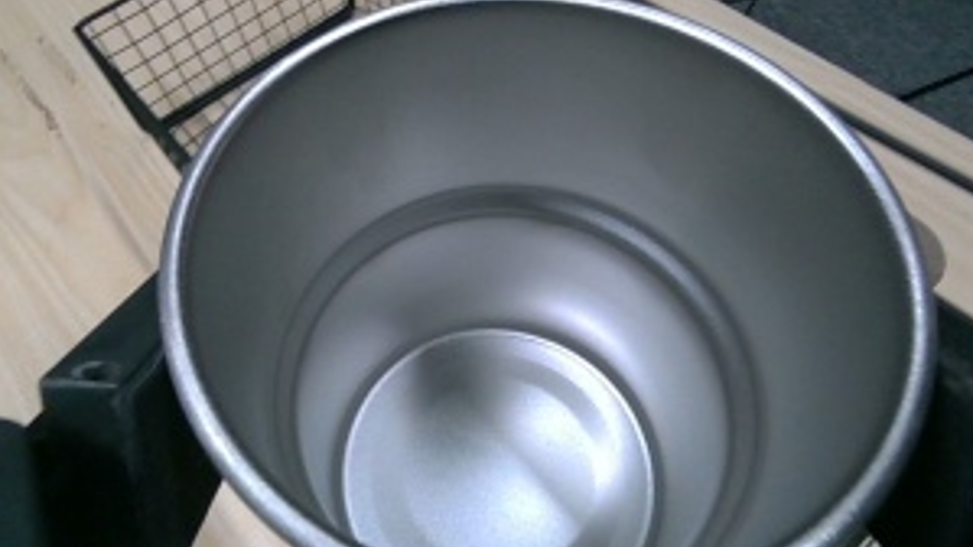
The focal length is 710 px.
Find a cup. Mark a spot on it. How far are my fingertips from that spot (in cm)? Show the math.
Where the fingertips would meet: pixel (501, 272), depth ≈ 11.2 cm
Cup: pixel (538, 330), depth ≈ 12.4 cm
Forward = object depth - fingertip depth = 12.4 - 11.2 = 1.2 cm
Right of the fingertips ≈ 0.8 cm
Down from the fingertips ≈ 1.1 cm
Straight-line distance = √(forward² + right² + down²) = √(1.2² + 0.8² + 1.1²) = 1.8 cm
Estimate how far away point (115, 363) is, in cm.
6.7
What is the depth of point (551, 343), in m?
0.124
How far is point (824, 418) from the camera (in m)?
0.077
